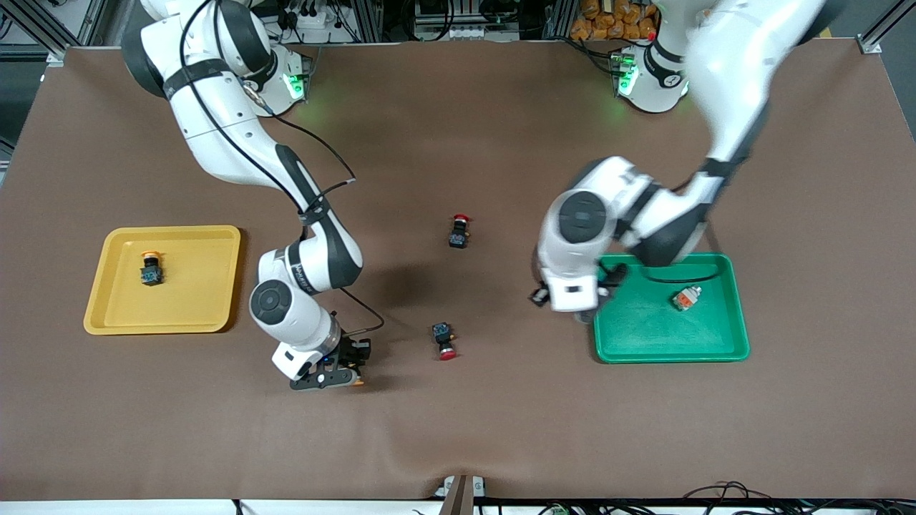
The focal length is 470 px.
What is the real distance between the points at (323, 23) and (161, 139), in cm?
131.9
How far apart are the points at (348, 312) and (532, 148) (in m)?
0.633
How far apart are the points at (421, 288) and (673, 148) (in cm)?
75.7
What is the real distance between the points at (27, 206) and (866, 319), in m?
2.058
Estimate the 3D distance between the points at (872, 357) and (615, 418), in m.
0.593
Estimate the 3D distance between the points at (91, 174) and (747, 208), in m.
1.687
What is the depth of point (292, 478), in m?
0.970
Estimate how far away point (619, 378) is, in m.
1.024
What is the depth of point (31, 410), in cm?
102.0
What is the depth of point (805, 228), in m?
1.144
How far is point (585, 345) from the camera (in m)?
1.048
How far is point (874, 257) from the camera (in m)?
1.109
